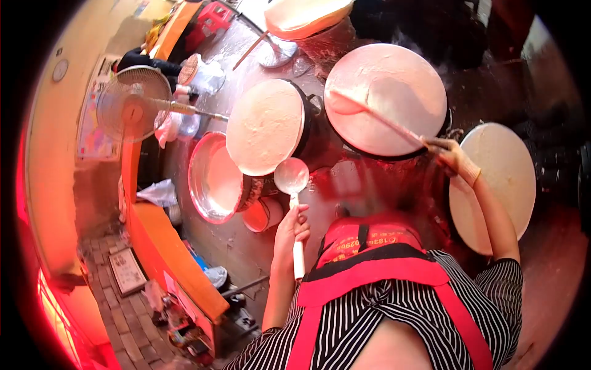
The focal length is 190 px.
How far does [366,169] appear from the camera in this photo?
1322 mm

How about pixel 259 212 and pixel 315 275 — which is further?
pixel 259 212

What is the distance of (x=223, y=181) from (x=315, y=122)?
73.8cm

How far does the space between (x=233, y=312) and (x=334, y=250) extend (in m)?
2.178

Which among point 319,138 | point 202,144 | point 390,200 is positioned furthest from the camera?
point 390,200

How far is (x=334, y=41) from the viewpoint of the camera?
60.5 cm

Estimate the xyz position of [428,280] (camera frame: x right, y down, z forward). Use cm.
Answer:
(16.6, 12.4, 19.9)

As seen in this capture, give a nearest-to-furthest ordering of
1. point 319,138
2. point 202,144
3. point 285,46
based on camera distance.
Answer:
point 319,138 < point 202,144 < point 285,46

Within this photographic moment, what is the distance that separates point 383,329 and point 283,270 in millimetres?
238

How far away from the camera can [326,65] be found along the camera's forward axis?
0.811m

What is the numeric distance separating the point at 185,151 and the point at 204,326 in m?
2.214

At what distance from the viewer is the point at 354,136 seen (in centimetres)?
52.2

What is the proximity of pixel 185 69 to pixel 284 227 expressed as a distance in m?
2.202

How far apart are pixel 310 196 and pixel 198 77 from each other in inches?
76.98

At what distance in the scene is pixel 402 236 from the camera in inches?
16.35

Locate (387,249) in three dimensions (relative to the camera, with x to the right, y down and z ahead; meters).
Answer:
(0.130, 0.097, 0.278)

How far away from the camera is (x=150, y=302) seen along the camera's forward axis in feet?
4.141

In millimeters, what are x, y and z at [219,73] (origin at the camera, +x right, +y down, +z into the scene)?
(-1088, -1441, 1849)

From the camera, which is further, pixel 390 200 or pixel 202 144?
pixel 390 200

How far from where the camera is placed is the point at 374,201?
133.7 cm

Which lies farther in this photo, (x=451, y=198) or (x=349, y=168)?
(x=349, y=168)

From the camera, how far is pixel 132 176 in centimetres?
168.8

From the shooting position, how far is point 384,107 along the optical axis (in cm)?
46.7
